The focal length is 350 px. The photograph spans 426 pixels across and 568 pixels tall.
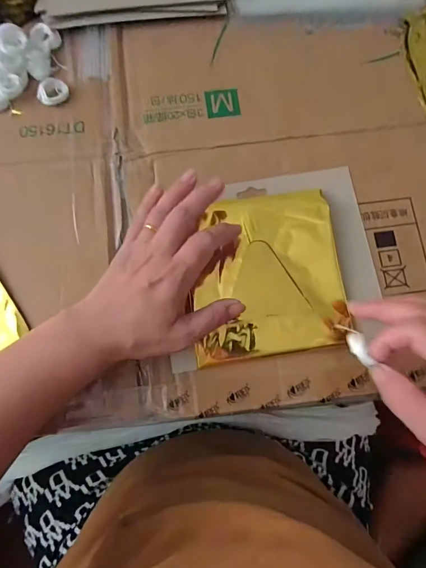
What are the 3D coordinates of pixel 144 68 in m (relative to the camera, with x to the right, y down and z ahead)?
(-0.072, -0.229, 0.374)

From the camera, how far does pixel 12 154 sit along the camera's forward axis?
13.80 inches

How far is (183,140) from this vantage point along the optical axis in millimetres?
352

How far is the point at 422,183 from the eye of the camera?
0.338 meters

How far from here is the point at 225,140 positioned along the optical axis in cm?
35.4

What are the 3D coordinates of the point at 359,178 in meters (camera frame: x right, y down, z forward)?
(0.141, -0.102, 0.341)

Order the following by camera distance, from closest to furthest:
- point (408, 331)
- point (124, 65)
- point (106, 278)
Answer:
point (408, 331)
point (106, 278)
point (124, 65)

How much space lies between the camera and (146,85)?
0.368 m

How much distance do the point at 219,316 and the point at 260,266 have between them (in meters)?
0.065

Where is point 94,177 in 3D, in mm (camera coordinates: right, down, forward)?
(-115, -103, 343)

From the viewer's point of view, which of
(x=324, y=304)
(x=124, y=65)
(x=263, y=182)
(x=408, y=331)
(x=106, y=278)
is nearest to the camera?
(x=408, y=331)

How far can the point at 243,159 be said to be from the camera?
0.351 metres

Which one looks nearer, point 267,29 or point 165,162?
point 165,162

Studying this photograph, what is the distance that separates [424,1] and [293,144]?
230mm

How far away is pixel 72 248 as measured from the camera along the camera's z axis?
325 millimetres

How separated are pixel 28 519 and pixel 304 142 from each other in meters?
0.539

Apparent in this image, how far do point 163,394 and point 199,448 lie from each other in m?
0.124

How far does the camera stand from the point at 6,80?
0.360 metres

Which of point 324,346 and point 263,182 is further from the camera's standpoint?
point 263,182

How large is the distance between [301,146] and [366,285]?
152mm

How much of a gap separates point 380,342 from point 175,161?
0.802ft

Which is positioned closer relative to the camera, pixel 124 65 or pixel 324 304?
pixel 324 304

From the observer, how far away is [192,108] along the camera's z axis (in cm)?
36.0
